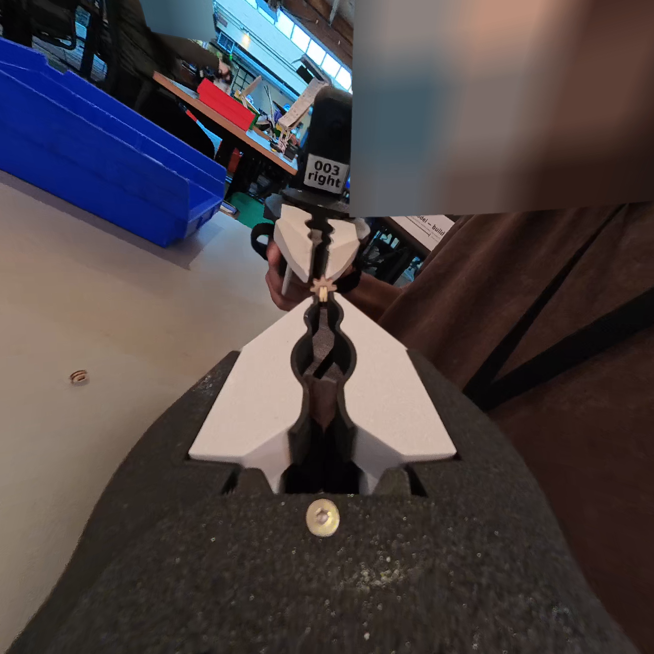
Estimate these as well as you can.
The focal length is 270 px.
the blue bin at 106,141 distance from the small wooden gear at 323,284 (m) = 0.336
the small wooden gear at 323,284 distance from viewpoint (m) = 0.146
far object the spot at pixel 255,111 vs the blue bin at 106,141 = spot at pixel 255,111
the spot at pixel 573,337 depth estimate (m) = 0.177
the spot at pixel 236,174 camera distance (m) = 2.456
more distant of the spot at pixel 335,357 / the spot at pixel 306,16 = spot at pixel 306,16
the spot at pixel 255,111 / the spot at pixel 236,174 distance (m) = 0.579
